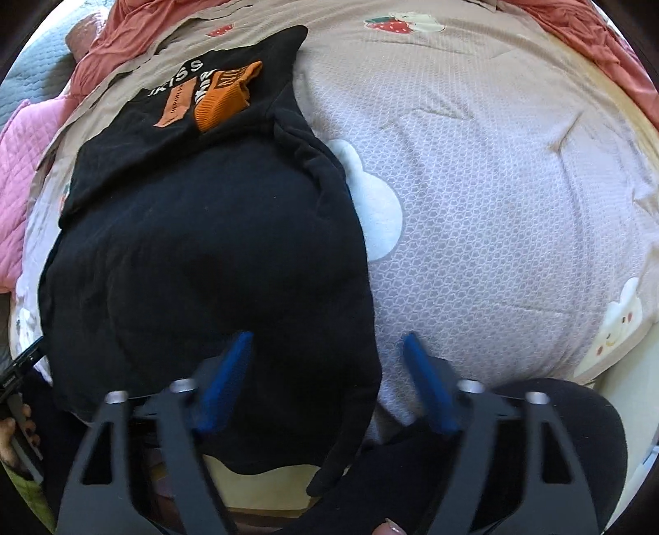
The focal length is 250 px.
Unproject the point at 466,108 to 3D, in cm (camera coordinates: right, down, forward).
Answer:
(10.6, -12.4, 14.1)

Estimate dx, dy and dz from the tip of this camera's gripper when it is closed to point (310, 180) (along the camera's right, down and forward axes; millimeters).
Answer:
(-10, -88, 7)

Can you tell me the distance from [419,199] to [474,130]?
7.9 centimetres

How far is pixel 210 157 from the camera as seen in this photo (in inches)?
6.53

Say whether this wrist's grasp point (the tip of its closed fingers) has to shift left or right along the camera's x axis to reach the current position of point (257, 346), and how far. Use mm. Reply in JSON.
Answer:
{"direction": "left", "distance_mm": 36}

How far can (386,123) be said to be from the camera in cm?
14.7

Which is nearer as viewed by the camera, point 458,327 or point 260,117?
point 458,327

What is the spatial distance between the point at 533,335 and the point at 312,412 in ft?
0.439

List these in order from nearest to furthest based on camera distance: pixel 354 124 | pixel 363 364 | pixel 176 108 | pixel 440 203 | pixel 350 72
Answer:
pixel 363 364 → pixel 440 203 → pixel 354 124 → pixel 350 72 → pixel 176 108

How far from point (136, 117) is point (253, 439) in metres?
0.354

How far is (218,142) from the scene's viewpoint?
0.169 m

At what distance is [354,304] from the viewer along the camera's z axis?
108mm

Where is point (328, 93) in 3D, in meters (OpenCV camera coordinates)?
(0.002, -0.141, 0.165)

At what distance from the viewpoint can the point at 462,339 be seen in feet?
0.377

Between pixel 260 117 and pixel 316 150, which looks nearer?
pixel 316 150

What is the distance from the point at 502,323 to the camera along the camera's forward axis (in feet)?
0.367

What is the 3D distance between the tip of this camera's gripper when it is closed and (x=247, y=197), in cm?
9.2

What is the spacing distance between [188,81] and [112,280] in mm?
231

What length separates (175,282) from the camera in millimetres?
125

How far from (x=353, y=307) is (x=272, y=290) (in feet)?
0.122

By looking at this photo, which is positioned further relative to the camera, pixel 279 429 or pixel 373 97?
pixel 373 97

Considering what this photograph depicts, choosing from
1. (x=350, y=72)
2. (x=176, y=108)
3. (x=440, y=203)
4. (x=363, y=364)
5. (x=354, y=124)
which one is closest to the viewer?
(x=363, y=364)

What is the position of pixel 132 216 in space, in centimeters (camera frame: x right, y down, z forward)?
(-15.0, -4.2, 15.0)

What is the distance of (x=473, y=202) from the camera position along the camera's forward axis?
0.124m

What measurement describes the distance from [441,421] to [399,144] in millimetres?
149

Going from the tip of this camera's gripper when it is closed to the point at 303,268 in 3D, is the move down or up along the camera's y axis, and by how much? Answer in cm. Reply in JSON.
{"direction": "up", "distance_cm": 3.8}

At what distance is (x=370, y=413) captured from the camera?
108 millimetres
